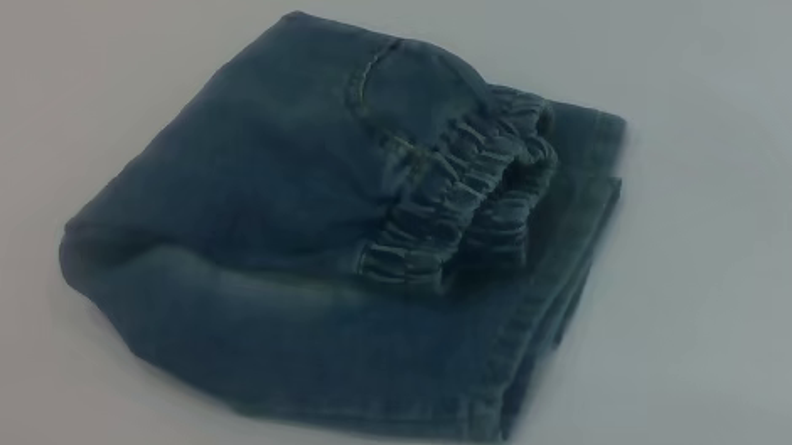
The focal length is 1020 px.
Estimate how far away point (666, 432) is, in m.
0.500
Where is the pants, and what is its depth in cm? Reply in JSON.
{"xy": [321, 241], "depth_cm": 52.9}
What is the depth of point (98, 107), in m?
0.672
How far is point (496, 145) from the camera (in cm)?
53.7
